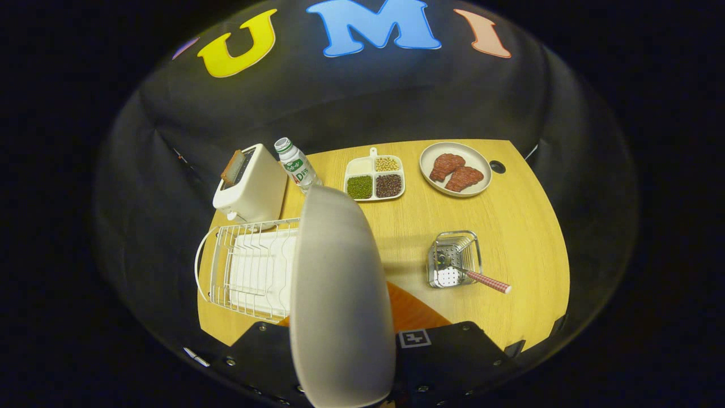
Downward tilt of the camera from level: 57 degrees
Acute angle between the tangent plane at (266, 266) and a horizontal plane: 3 degrees
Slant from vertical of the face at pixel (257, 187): 2 degrees
